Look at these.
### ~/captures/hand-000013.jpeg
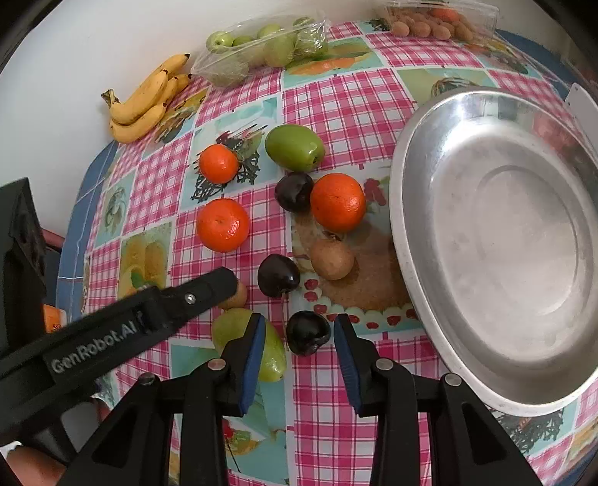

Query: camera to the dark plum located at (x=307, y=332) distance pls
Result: ~13 cm
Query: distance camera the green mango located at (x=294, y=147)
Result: ~16 cm
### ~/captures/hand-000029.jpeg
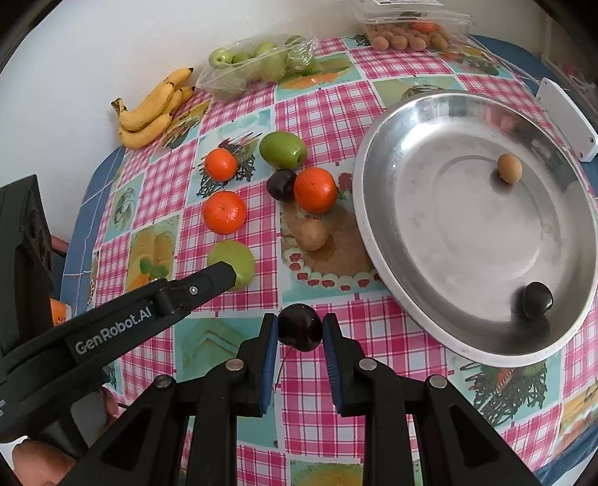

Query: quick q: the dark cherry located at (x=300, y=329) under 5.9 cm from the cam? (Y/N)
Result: N
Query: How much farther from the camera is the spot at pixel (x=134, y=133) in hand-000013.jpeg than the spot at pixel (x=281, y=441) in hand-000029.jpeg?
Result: 19 cm
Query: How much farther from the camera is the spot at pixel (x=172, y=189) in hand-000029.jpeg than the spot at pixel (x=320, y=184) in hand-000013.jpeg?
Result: 15 cm
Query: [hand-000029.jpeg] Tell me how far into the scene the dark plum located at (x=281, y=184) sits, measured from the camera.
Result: ~20 cm
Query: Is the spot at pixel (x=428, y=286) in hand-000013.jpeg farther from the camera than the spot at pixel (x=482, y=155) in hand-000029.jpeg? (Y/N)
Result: N
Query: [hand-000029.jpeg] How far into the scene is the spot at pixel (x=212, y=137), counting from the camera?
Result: ~30 cm
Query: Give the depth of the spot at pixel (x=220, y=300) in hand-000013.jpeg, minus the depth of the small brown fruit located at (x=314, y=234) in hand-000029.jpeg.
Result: -4 cm
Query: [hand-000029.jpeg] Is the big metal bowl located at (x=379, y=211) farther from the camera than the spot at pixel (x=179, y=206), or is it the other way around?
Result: the spot at pixel (x=179, y=206)
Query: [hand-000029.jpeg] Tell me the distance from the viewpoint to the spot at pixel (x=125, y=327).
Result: ~6 cm
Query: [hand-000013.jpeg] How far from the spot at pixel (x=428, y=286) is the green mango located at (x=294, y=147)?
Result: ~12 cm
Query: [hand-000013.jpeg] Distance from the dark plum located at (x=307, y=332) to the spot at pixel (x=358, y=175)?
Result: ~12 cm
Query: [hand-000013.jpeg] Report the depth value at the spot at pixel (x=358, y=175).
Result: ~17 cm
